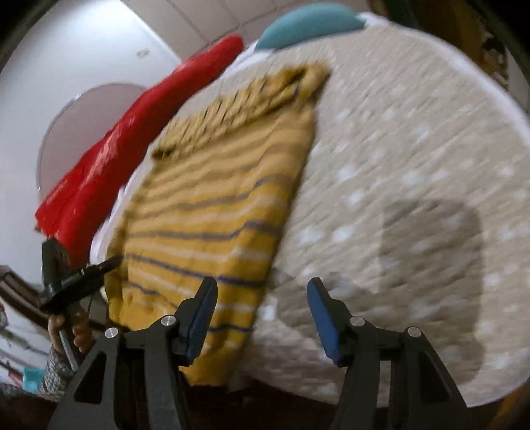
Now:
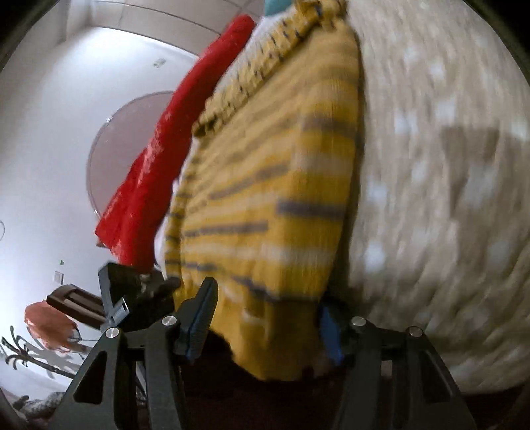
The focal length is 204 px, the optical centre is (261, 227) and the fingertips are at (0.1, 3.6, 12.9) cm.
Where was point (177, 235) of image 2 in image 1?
[120, 250]
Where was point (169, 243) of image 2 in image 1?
[110, 254]
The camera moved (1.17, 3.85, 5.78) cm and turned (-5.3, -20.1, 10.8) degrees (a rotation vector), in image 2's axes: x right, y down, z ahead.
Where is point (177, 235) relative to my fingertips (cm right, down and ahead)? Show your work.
Same point in image 1: (120, 250)
Lens distortion: too large to triangulate
Depth ≈ 34.5 cm
Right of the camera ≈ -15.1 cm
Down from the camera ≈ 1.5 cm
Offset = (right, down, depth) - fingertips = (-15.1, 1.5, 34.5) - (0.1, 3.6, 12.9) = (-15.2, -2.1, 21.6) cm
Is that point where the fingertips would close? no
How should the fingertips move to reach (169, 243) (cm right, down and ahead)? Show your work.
Same point in image 1: (110, 254)
Lens distortion: too large to triangulate
Depth ≈ 33.6 cm
Right of the camera ≈ -16.5 cm
Down from the camera ≈ 2.9 cm
Offset = (right, down, depth) - fingertips = (-16.5, 2.9, 33.6) - (0.1, 3.6, 12.9) = (-16.6, -0.7, 20.7) cm
Is that point where the fingertips would close? no
